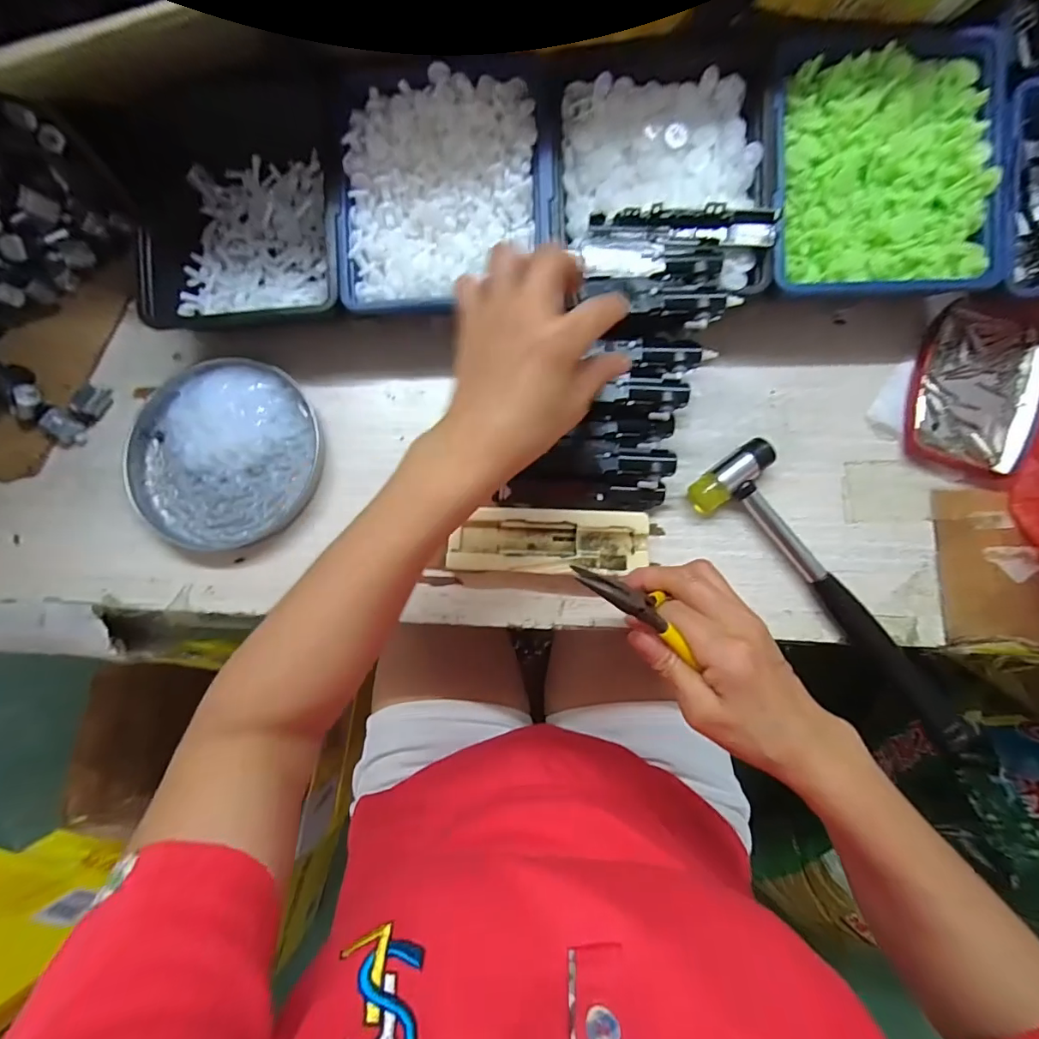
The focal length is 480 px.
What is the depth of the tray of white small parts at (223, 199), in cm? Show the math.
Edges: (237, 85), (237, 324)
Actual span across the line of sight ≈ 18.4 cm
Span in pixels = 324 − 85 = 239 px
Distance = focal length × actual span / span in pixels = 480 × 18.4 / 239 = 37.0 cm
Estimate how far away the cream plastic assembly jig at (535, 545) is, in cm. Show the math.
Edges: (448, 540), (648, 546)
Actual span across the line of sight ≈ 14.2 cm
Span in pixels = √((648 − 448)² + (546 − 540)²) = 200 px
Distance = focal length × actual span / span in pixels = 480 × 14.2 / 200 = 34.1 cm
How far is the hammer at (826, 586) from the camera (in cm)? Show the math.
Edges: (737, 448), (954, 753)
Actual span across the line of sight ≈ 25.5 cm
Span in pixels = √((954 − 737)² + (753 − 448)²) = 374 px
Distance = focal length × actual span / span in pixels = 480 × 25.5 / 374 = 32.7 cm
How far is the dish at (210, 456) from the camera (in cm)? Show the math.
Edges: (125, 456), (322, 456)
Actual span across the line of sight ≈ 15.1 cm
Span in pixels = 322 − 125 = 197 px
Distance = focal length × actual span / span in pixels = 480 × 15.1 / 197 = 36.8 cm
